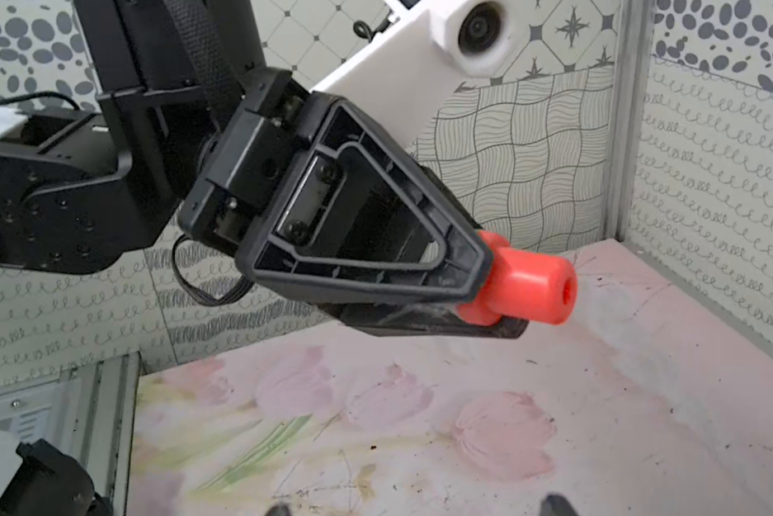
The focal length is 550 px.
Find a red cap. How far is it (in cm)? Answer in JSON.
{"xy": [529, 290], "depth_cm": 15.2}
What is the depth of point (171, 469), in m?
0.564
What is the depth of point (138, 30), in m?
0.232
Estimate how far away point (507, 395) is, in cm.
61.8
